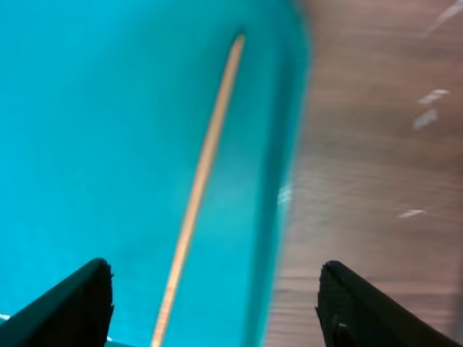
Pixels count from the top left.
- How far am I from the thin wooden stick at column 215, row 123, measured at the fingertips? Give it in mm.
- 102 millimetres
